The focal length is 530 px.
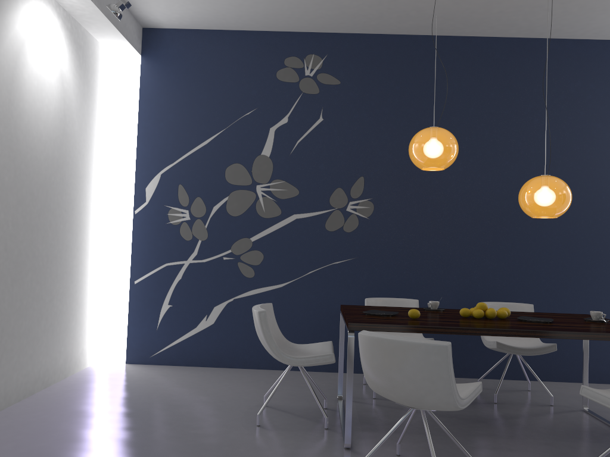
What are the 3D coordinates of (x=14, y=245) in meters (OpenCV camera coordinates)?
(-2.13, 0.12, 3.87)

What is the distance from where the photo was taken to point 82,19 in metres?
4.69

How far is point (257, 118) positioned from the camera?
18.0 ft

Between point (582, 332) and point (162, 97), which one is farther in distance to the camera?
point (162, 97)

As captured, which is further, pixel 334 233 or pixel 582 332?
pixel 334 233

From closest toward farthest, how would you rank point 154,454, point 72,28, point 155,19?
point 154,454
point 72,28
point 155,19

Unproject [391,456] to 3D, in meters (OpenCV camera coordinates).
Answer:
(0.52, 1.38, 3.19)

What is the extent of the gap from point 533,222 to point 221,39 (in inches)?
147

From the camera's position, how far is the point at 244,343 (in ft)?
17.6

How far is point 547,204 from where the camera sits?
146 inches

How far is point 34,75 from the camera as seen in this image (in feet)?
13.3

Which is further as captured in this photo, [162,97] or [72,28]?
[162,97]

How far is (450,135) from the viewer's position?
3.77 metres

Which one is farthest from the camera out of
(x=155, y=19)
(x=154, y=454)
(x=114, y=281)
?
(x=114, y=281)

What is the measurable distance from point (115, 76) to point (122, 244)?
1808 mm

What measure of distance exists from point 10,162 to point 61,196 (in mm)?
791

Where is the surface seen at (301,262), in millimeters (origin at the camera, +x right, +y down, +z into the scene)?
(-40, 350, 5399)

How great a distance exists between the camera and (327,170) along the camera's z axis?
17.8 ft

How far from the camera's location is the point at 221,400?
424 cm

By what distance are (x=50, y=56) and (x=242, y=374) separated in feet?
10.8

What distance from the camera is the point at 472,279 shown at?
5351mm

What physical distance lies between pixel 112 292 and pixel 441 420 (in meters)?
3.67

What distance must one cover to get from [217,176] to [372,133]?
1663 mm
